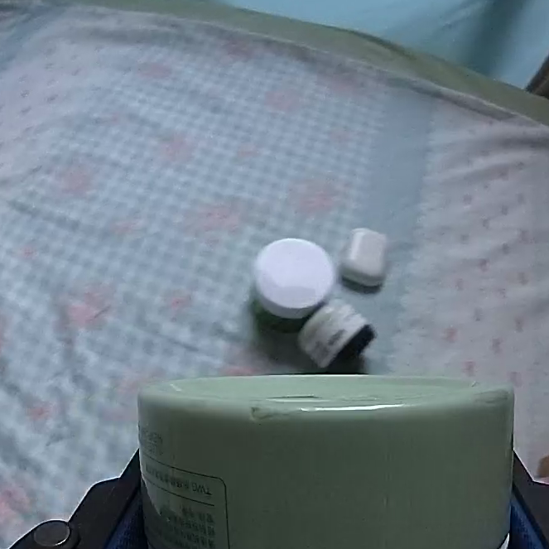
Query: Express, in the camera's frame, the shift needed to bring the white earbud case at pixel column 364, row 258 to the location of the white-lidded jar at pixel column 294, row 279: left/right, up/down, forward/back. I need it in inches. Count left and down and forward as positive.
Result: [2.5, 0.9, -2.5]
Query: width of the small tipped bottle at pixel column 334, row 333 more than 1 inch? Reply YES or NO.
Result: YES
